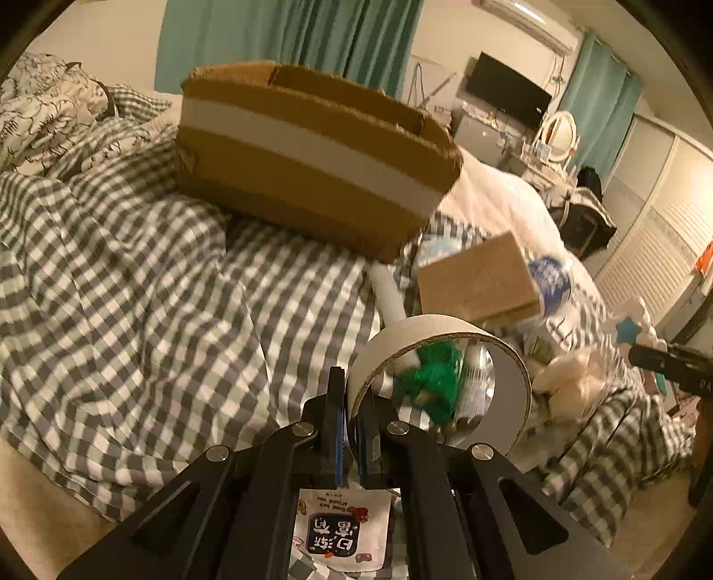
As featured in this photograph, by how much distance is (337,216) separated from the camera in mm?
257

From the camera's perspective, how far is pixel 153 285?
18.2 centimetres

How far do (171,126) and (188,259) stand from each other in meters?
0.322

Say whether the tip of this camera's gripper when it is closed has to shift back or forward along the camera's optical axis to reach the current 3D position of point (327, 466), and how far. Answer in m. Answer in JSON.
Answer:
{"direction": "back", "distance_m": 0.067}

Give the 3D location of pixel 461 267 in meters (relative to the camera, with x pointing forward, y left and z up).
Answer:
(0.229, -0.103, 0.033)

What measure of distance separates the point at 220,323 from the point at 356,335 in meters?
0.105

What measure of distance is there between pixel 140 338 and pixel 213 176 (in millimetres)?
166

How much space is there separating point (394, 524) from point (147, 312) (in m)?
0.234

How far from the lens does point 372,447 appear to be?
0.225 feet

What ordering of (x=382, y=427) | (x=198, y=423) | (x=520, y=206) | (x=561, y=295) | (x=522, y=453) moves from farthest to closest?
(x=520, y=206)
(x=561, y=295)
(x=522, y=453)
(x=198, y=423)
(x=382, y=427)

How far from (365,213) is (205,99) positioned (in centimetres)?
18.9

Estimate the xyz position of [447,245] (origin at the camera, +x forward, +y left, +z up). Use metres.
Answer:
(0.299, -0.117, 0.070)

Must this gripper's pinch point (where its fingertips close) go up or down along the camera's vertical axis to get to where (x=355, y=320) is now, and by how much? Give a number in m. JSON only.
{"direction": "up", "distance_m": 0.023}

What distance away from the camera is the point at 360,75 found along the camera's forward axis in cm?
169.1

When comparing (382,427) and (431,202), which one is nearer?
(382,427)

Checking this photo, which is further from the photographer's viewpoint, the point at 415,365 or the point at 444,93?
the point at 444,93

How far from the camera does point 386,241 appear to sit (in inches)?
10.93

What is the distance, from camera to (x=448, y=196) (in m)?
0.444

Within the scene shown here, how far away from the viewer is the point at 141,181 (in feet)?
0.690

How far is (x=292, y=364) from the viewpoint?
0.646ft

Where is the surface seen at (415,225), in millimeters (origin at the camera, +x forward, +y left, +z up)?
(260, -69, 80)

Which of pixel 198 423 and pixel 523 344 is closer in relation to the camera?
pixel 198 423

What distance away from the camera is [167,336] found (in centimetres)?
17.1

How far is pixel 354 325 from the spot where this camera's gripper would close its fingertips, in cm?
9.3

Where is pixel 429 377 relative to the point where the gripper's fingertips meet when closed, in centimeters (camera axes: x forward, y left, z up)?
(5.0, -5.8, -1.5)

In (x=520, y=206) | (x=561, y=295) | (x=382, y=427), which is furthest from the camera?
(x=520, y=206)

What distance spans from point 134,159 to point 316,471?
34.7 centimetres
